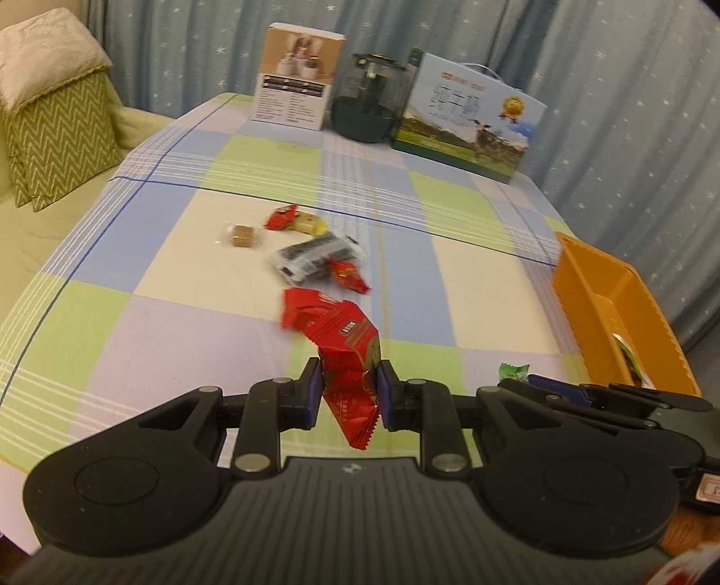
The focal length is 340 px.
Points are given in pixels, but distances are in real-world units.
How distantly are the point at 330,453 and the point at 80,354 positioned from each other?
201 mm

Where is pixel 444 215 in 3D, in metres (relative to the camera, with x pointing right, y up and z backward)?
(0.132, 0.098, -0.462)

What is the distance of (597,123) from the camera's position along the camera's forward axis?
0.64 metres

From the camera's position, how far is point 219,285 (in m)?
0.28

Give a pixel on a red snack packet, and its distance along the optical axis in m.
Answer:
(345, 337), 0.146 m

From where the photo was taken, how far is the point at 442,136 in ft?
1.92

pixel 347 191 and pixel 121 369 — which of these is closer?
pixel 121 369

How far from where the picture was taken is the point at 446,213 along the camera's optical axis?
469mm

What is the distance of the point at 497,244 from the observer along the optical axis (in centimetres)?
45.1

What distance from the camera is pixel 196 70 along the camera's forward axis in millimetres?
889

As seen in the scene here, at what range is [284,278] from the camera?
0.29m

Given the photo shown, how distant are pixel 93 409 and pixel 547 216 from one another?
765 mm

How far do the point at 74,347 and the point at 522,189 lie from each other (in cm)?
80.4

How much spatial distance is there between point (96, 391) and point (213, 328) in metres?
0.11

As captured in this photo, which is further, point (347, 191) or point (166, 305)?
point (347, 191)

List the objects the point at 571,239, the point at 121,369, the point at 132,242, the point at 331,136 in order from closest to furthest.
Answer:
the point at 121,369 → the point at 132,242 → the point at 571,239 → the point at 331,136

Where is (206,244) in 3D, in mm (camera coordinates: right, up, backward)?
(-142, 39, -306)

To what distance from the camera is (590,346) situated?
0.32 m
